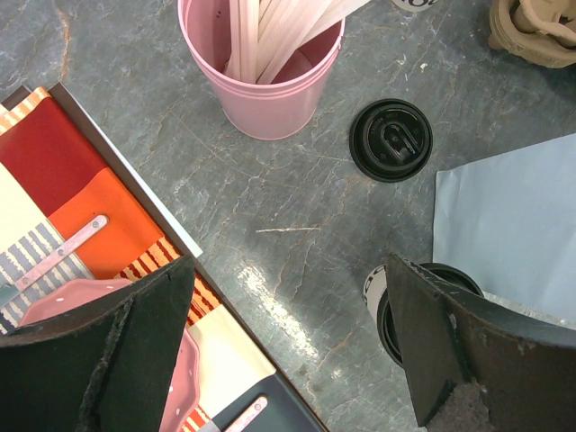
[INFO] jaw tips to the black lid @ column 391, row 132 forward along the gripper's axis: 22.0 cm
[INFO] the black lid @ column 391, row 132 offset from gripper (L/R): 10.4 cm right
